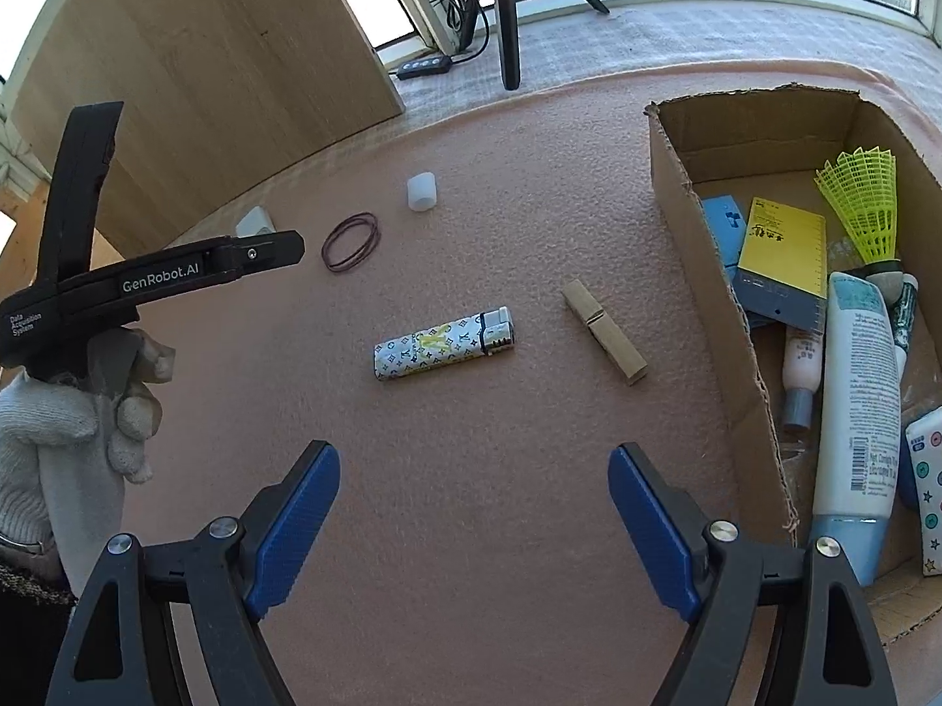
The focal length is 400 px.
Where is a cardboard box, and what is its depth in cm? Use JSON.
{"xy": [761, 143], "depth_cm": 17.3}
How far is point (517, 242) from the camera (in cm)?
23.9
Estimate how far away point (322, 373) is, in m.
0.255
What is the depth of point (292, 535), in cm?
7.8
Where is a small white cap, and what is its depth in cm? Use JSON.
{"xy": [421, 187], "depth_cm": 27.6}
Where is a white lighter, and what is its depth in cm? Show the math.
Location: (482, 334)
Edge pixels: (437, 326), (448, 364)
Size in pixels = √((448 - 437)² + (364 - 326)²) = 40 px
Physical size ≈ 2.2 cm
Distance = focal length × physical size / size in pixels = 400 × 2.2 / 40 = 22.0 cm
